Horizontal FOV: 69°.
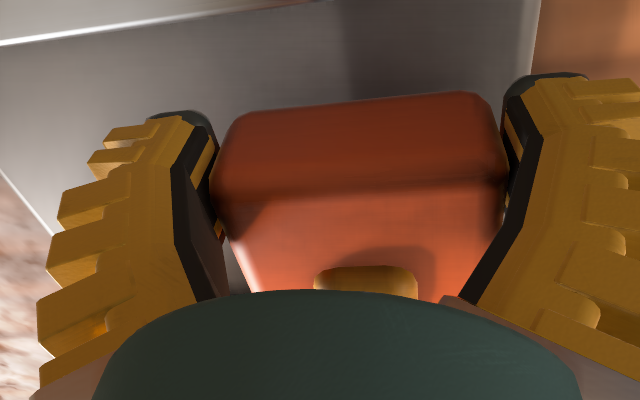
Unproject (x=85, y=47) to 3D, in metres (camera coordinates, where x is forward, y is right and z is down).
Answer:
(0.140, -0.071, -0.046)

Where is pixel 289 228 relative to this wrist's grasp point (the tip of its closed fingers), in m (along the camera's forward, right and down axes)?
(-0.008, -0.016, 0.017)

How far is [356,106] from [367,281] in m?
0.044

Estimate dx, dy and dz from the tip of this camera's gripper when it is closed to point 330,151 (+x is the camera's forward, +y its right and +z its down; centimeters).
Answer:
(-1.3, -0.6, -0.1)

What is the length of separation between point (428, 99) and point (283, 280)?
0.060 metres

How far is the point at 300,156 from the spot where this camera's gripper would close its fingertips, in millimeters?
18

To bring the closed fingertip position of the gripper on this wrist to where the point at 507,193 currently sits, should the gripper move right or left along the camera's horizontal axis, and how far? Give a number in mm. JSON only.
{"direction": "right", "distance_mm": 35}

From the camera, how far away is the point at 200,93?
0.486ft

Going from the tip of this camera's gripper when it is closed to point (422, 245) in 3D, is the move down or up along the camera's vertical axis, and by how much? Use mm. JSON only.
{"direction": "down", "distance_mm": 21}

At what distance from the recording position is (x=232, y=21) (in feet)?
0.430

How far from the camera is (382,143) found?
103 millimetres

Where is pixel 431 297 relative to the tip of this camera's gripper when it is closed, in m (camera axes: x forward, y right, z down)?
(0.007, 0.021, 0.036)

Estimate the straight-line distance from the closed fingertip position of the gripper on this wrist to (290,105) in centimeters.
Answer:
4.1

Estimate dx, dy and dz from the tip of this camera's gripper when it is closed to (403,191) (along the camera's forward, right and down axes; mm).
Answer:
(-18, 9, 8)

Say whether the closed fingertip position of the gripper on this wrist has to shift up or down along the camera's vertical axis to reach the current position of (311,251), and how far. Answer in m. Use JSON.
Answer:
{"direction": "down", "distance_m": 0.023}

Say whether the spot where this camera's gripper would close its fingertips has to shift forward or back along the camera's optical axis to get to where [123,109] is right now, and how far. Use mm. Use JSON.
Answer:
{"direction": "forward", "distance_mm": 37}

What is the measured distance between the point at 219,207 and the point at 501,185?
0.206ft

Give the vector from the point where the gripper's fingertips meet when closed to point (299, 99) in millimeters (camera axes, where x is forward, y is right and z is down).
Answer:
(29, -15, -22)

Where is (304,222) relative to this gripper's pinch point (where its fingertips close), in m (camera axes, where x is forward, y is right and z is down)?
(-0.009, -0.012, 0.015)

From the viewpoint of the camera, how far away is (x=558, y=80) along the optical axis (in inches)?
3.89
